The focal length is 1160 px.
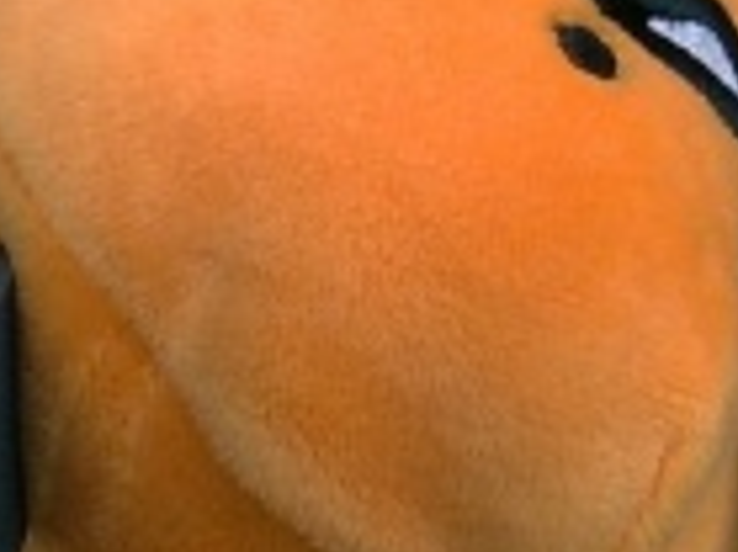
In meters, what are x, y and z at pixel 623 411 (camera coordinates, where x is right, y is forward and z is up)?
(0.016, 0.077, -0.009)

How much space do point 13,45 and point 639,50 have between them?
2.16 inches

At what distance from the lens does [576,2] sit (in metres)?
0.105

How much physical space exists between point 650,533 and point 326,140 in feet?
0.111

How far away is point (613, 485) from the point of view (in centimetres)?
7.6

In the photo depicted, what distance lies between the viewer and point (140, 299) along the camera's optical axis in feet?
0.257

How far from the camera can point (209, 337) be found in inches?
3.02

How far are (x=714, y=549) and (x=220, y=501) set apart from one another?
1.38 inches

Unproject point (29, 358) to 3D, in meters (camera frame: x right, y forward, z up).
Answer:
(-0.026, 0.085, -0.006)

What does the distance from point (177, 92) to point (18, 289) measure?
2.1 centimetres

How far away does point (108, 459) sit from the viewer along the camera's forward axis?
0.266 ft

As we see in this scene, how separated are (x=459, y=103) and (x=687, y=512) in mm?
32

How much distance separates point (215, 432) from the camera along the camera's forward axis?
0.252 ft

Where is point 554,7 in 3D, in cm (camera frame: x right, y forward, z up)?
(1.6, 10.3, 2.4)

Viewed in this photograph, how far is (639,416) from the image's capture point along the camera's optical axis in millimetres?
78

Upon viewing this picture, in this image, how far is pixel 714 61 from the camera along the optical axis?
0.100 meters

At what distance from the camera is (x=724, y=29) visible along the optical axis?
11.1cm

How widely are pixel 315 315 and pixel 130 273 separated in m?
0.014
